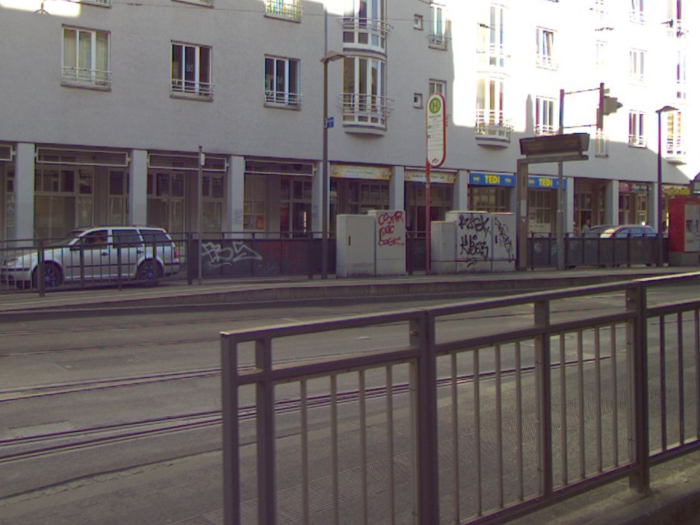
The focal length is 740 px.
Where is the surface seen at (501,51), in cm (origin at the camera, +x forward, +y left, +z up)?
(3041, -595, 812)

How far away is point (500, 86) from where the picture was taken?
1193 inches

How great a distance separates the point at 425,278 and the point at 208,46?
35.8ft

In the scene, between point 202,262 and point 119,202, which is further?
point 119,202

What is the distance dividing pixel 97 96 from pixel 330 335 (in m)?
13.0

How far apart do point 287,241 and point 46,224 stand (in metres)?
10.4

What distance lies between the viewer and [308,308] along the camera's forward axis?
11929 millimetres

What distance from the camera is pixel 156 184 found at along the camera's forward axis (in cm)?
2479

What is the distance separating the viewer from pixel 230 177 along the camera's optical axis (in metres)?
22.3

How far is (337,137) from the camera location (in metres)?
25.0

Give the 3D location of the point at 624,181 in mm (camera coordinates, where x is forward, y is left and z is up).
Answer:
(41978, -14265, 4177)

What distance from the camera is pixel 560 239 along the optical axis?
21.1 meters

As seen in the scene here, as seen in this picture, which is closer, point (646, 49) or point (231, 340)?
point (231, 340)

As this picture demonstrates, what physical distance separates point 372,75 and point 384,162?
9.84ft

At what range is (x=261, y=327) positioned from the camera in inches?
393

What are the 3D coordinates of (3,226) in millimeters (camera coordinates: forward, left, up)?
(20696, 10359, 987)

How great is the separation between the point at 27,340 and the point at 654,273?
1572 centimetres

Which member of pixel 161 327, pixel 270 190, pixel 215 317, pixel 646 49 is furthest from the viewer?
pixel 646 49

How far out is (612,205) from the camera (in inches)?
1407

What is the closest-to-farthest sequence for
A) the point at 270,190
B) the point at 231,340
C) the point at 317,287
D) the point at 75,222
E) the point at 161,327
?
the point at 231,340 → the point at 161,327 → the point at 317,287 → the point at 75,222 → the point at 270,190

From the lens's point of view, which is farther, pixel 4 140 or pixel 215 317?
pixel 4 140

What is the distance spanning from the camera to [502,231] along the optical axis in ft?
61.4

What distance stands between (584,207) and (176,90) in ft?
83.2
